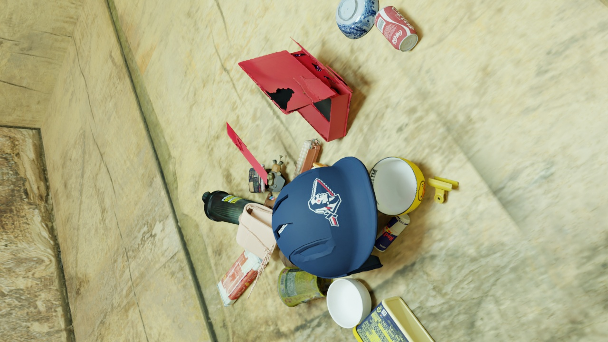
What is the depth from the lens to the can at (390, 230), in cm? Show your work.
Opposite edges: (406, 214), (375, 248)
True span across the view ≈ 9.6 cm
Span in the image = √((406 - 375)² + (248 - 214)²) = 46 px
Focal length ≈ 440 px
Distance from the camera = focal length × true span / span in the image = 440 × 9.6 / 46 = 91.8 cm
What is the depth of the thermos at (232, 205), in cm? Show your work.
Opposite edges: (202, 196), (256, 202)
True span across the view ≈ 16.1 cm
Span in the image = √((256 - 202)² + (202 - 196)²) = 54 px
Distance from the camera = focal length × true span / span in the image = 440 × 16.1 / 54 = 131.2 cm
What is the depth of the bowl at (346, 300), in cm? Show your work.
Opposite edges: (348, 278), (348, 328)
True span across the view ≈ 11.1 cm
Span in the image = 328 - 278 = 50 px
Distance from the camera = focal length × true span / span in the image = 440 × 11.1 / 50 = 97.7 cm
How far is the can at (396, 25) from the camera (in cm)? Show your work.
Opposite edges: (378, 11), (412, 48)
True span across the view ≈ 10.5 cm
Span in the image = √((412 - 378)² + (48 - 11)²) = 50 px
Distance from the camera = focal length × true span / span in the image = 440 × 10.5 / 50 = 92.4 cm
